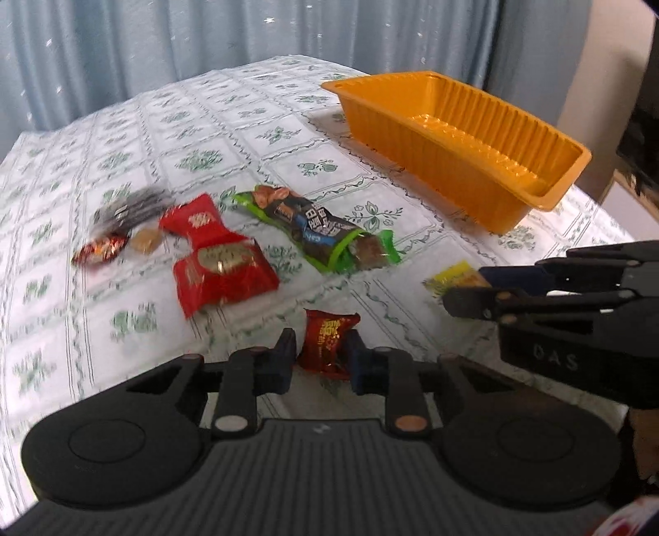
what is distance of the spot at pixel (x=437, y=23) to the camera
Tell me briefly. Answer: Looks like 89.1 cm.
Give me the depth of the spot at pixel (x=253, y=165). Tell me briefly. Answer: 30.2 cm.
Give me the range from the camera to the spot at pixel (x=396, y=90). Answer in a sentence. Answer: It's 35.9 cm away.
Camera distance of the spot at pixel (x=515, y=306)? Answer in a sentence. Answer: Its depth is about 11.6 cm.
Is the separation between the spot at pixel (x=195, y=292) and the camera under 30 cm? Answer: Yes
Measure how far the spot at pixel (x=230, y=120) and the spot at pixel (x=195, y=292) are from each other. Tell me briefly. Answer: About 29.7 cm, straight-line.
